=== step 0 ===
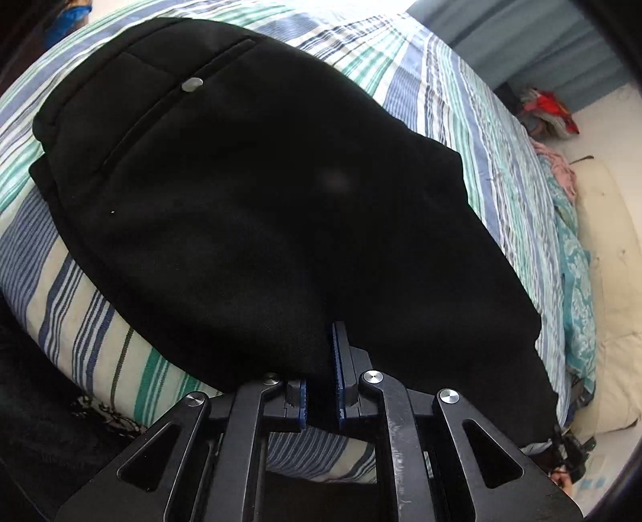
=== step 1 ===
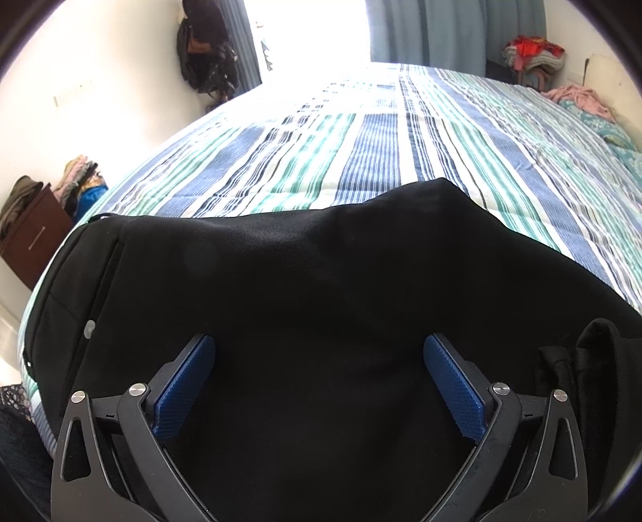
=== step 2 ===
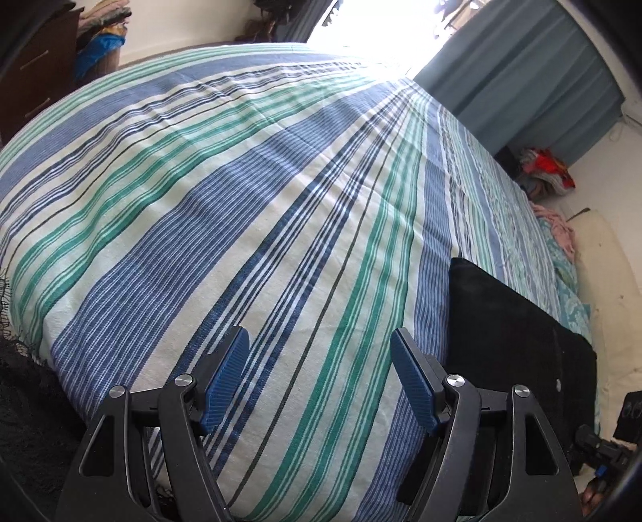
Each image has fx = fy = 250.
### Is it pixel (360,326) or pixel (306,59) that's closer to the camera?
It looks like pixel (360,326) is nearer.

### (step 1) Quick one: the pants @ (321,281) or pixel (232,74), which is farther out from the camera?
Pixel (232,74) is further.

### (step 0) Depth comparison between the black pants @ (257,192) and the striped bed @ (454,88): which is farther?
Farther: the striped bed

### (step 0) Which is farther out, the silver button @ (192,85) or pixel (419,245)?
That would be pixel (419,245).

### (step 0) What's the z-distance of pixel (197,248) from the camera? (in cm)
Maybe 10.4 cm.

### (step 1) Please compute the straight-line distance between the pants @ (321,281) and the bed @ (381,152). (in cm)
It comes to 20.2 cm.

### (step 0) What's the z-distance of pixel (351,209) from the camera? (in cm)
Somewhere near 14.6 cm.

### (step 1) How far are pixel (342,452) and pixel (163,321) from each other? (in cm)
About 10.0 cm.

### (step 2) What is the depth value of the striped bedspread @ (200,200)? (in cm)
It's about 16.2 cm away.

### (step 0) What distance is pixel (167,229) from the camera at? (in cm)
The depth is 9.9 cm.

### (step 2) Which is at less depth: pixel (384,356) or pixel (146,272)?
Pixel (146,272), it seems.

